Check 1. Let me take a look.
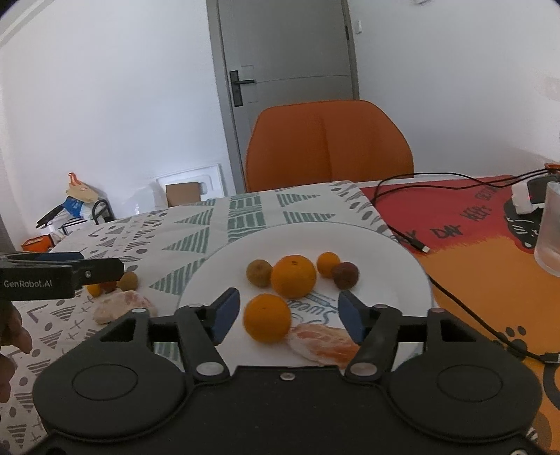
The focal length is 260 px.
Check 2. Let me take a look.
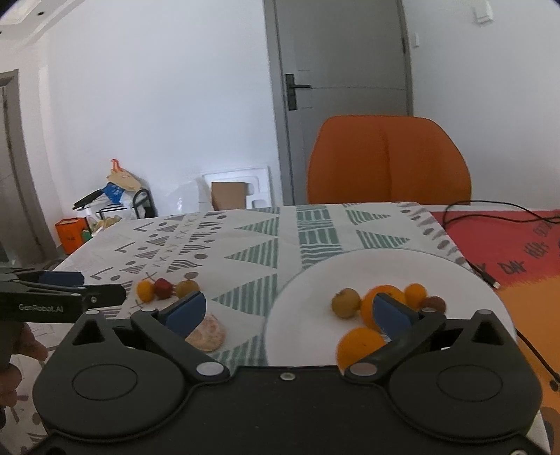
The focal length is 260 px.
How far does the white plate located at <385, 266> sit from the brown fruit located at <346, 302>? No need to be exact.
The direct distance between the brown fruit located at <346, 302> and the white plate located at <385, 266> works out to 6 centimetres.

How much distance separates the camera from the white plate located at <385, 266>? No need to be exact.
The range from the camera to the white plate located at <385, 266> is 25 centimetres.

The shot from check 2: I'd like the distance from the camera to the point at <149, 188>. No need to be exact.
The distance between the lens and the point at <149, 188> is 175 centimetres.

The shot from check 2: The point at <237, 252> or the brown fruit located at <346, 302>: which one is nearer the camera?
In the comparison between the point at <237, 252> and the brown fruit located at <346, 302>, the closer to the camera is the brown fruit located at <346, 302>.

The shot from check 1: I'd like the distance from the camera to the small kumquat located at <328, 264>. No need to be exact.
Relative to the camera, the small kumquat located at <328, 264> sits at a depth of 24 centimetres.

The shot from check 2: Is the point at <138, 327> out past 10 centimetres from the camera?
No

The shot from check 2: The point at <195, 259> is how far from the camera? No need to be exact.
In camera coordinates, the point at <195, 259> has a depth of 34 centimetres.

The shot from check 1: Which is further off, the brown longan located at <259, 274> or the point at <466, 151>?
Seen from the camera, of the brown longan located at <259, 274> and the point at <466, 151> the further one is the point at <466, 151>.

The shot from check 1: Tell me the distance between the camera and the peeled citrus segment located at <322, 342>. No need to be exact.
The depth of the peeled citrus segment located at <322, 342> is 17 centimetres.

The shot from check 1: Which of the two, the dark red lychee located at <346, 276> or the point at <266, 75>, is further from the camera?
Comparing the point at <266, 75> and the dark red lychee located at <346, 276>, the more distant object is the point at <266, 75>.

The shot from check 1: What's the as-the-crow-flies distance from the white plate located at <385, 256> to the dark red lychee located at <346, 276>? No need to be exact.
The dark red lychee located at <346, 276> lies at a distance from the white plate located at <385, 256> of about 4 centimetres.

